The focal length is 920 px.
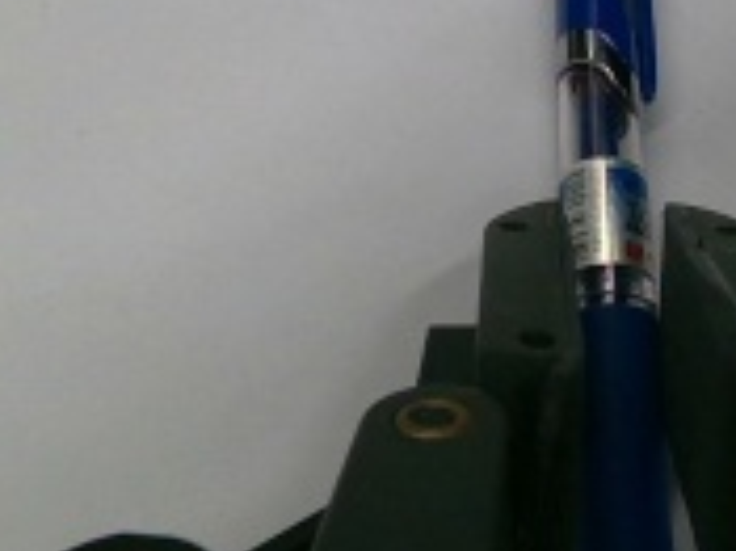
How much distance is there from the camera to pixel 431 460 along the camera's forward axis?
0.222 feet

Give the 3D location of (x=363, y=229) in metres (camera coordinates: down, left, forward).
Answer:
(-0.006, 0.000, 0.123)

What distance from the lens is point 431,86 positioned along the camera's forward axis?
133mm

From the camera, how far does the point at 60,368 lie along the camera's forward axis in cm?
11.7

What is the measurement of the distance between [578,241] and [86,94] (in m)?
0.076

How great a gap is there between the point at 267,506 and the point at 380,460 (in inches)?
1.63

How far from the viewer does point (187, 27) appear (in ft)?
0.468

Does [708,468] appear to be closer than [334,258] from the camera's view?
Yes

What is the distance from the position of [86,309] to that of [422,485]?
0.068m

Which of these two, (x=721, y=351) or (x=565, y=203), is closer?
(x=721, y=351)

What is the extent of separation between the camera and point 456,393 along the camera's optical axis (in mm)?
75

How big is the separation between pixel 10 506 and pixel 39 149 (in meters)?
0.049

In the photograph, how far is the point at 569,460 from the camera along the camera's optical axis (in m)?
0.078

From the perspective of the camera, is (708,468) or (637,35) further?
(637,35)

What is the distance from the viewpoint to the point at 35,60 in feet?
0.465

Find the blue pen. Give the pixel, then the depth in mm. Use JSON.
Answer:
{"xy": [611, 225], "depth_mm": 98}

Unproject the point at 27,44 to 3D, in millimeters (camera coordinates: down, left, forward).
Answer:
(-33, 48, 143)

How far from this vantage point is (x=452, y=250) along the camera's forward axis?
0.392 feet
